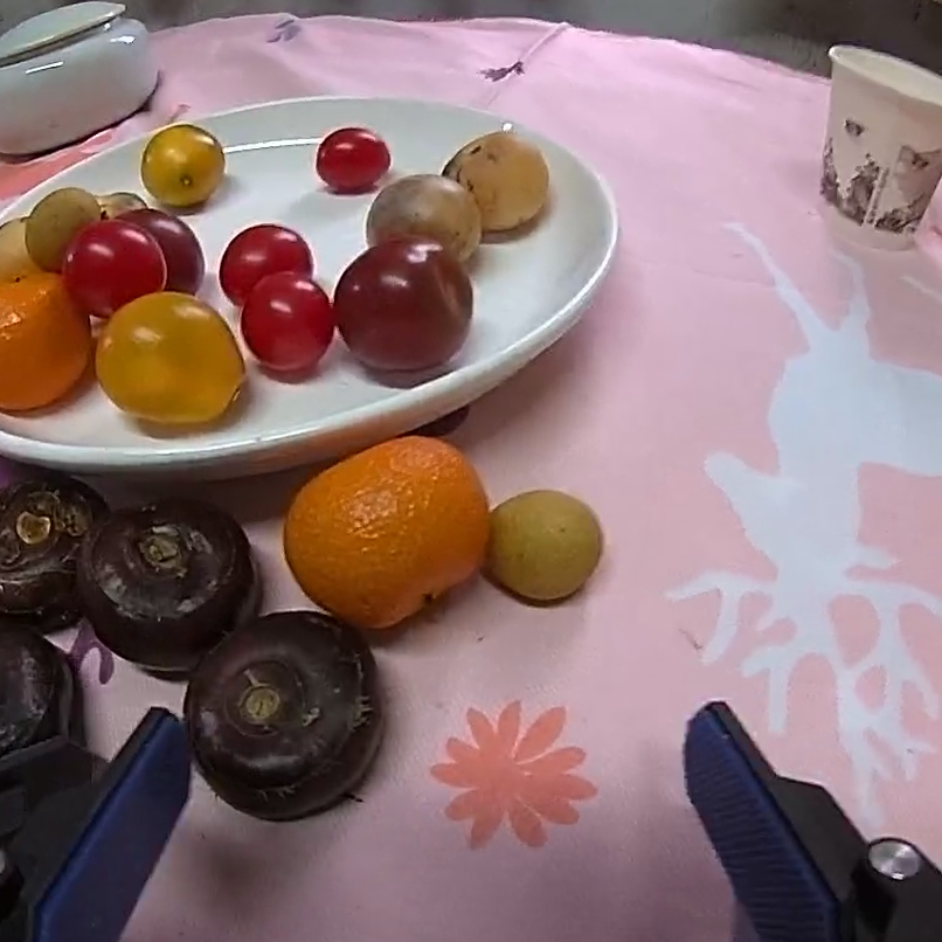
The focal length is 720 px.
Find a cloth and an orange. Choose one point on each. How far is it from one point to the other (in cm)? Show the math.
Cloth: at (933, 511), depth ≈ 17.6 cm
Orange: at (388, 526), depth ≈ 14.2 cm
Gap across the image ≈ 15.6 cm
Depth gap = 17.6 - 14.2 = 3.4 cm
Straight-line distance = √(gap across the image² + depth gap²) = √(15.6² + 3.4²) = 16.0 cm
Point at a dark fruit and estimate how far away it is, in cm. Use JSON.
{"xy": [284, 717], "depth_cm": 13.4}
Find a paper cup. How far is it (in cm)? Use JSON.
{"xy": [894, 115], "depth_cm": 22.1}
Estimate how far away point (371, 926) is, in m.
0.12
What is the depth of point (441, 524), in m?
0.15
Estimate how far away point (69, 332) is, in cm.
19.3
